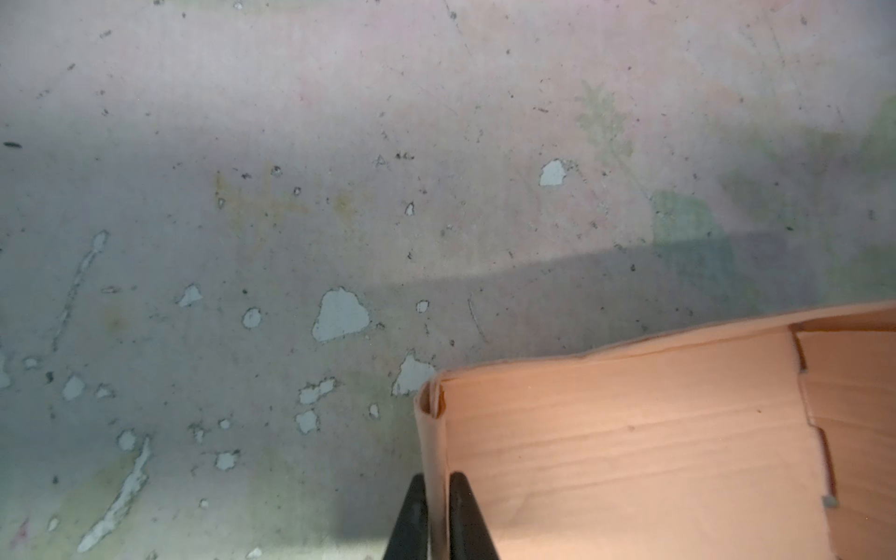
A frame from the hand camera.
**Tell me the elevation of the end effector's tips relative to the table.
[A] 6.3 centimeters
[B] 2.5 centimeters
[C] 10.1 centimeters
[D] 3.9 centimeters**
[B]

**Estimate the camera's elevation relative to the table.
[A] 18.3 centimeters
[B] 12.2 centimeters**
[B]

